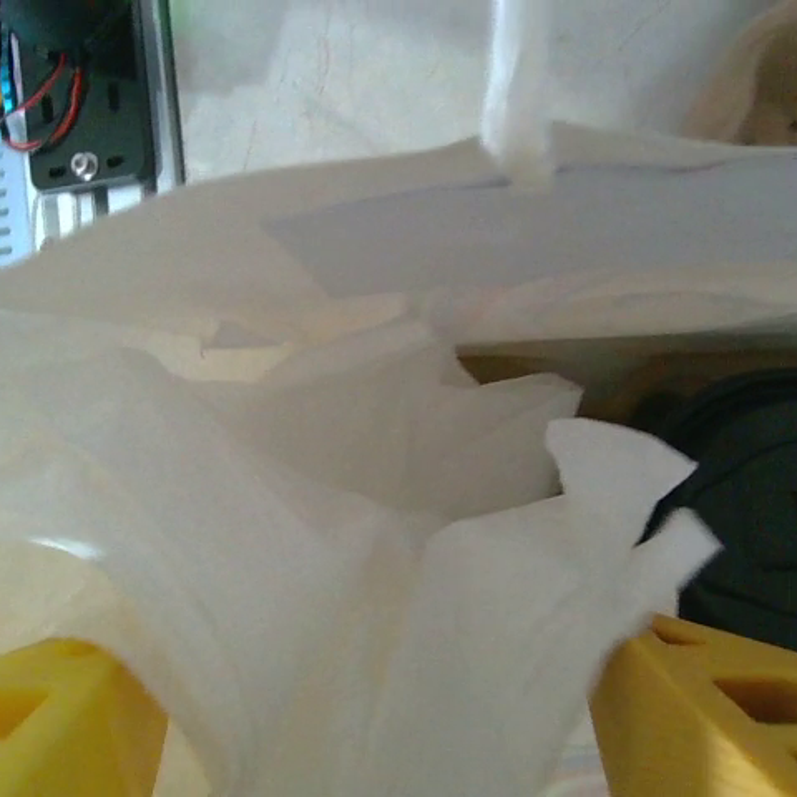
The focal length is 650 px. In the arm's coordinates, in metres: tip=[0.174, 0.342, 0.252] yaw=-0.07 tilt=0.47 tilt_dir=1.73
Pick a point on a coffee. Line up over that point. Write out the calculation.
Coffee: pixel (789, 515)
Where the gripper would land: (429, 471)
Offset right in the image ~ 0.101 m
Offset up in the image ~ 0.004 m
Image right, in the arm's axes = (cos(yaw), sin(yaw)) = (cos(-0.07), sin(-0.07)) = (0.998, -0.070)
Image up, in the arm's axes = (-sin(yaw), cos(yaw)) = (0.070, 0.998)
Move = offset right * image right + offset up * image up = 0.101 * (0.998, -0.070) + 0.004 * (0.070, 0.998) = (0.101, -0.003) m
Target = tip + move = (0.174, 0.342) + (0.101, -0.003) = (0.275, 0.339) m
Length of the move = sqrt(0.101**2 + (-0.003)**2) = 0.101 m
Lined up to begin with (within 0.02 m)? 0.101 >= 0.02, so no
